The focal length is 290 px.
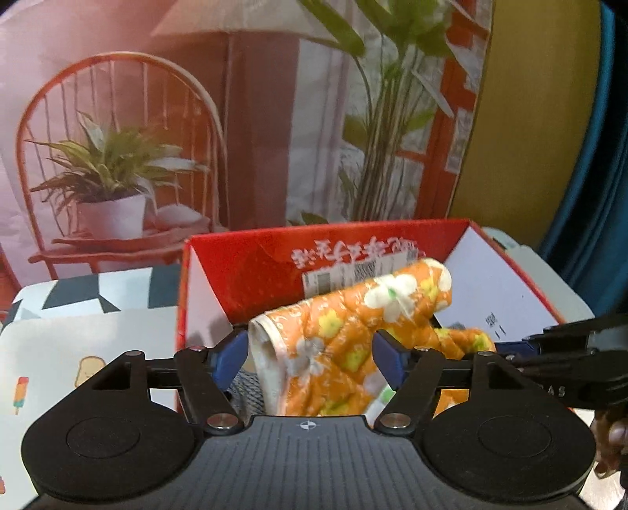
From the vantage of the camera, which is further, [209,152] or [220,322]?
[209,152]

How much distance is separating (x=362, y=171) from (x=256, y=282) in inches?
13.68

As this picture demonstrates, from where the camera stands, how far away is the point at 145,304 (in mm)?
324

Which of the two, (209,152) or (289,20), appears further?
(209,152)

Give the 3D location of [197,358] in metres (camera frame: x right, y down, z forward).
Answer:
(-0.038, 0.033, 0.092)

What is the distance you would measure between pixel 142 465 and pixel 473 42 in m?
0.67

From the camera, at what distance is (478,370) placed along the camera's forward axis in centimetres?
7.8

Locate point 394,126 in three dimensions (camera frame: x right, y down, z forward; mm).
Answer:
(154, -244, 470)

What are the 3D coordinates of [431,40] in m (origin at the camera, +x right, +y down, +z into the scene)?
(0.215, -0.391, 0.368)

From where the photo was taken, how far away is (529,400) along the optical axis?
55mm

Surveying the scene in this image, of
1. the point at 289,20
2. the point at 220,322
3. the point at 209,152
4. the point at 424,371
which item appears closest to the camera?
the point at 424,371

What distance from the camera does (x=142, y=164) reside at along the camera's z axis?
0.39m

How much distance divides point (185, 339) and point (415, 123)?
0.52 meters

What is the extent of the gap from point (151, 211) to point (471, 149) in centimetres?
64.9

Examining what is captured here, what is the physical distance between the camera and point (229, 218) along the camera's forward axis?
0.51m

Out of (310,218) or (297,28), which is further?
(310,218)

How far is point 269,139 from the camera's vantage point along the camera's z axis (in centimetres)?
43.8

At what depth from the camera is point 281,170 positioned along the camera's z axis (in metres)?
0.48

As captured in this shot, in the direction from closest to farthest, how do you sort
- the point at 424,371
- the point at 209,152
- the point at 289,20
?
1. the point at 424,371
2. the point at 289,20
3. the point at 209,152

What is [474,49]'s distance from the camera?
0.38 meters

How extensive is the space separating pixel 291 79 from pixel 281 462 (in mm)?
462

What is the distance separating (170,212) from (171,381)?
1.454 ft

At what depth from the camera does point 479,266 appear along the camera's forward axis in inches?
10.75
